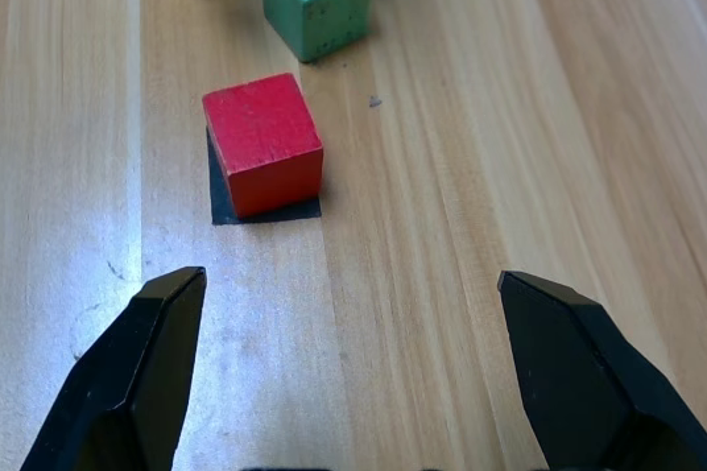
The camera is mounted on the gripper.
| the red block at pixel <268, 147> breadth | 4.1 cm |
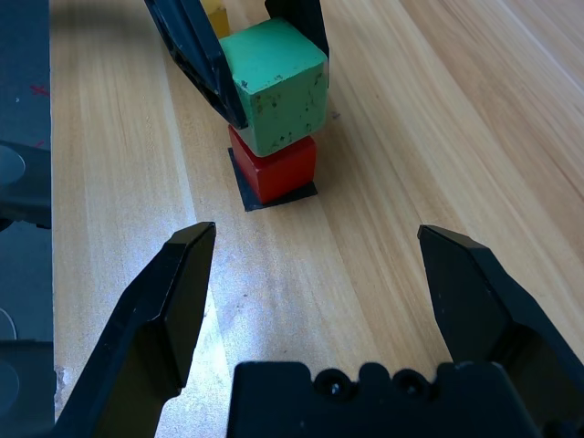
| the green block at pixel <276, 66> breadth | 4.1 cm |
